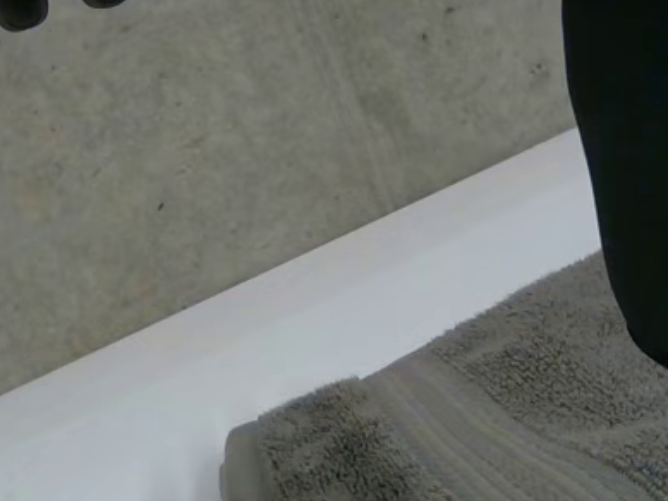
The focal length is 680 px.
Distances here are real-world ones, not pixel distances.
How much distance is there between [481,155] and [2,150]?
46.8 cm

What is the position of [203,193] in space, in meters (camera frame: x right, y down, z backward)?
(-0.125, -0.055, -0.638)

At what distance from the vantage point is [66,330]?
621 mm

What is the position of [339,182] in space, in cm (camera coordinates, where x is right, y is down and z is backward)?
(0.5, -6.8, -67.5)

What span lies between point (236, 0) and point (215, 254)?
0.24m

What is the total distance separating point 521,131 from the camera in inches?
28.47

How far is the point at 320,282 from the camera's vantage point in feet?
1.85

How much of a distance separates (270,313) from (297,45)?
270mm

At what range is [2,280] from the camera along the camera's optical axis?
599mm

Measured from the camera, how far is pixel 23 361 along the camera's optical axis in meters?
0.61

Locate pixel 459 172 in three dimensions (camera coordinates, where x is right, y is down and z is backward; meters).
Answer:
(0.131, -0.083, -0.710)

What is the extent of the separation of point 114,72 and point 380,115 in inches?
10.22

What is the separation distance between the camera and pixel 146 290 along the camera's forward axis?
2.090 feet

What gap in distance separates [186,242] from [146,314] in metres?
0.08

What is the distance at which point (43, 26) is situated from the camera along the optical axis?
0.58m

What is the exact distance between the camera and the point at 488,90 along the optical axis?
70.5 cm

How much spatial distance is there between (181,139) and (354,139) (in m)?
0.17

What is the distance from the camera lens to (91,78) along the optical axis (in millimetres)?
594
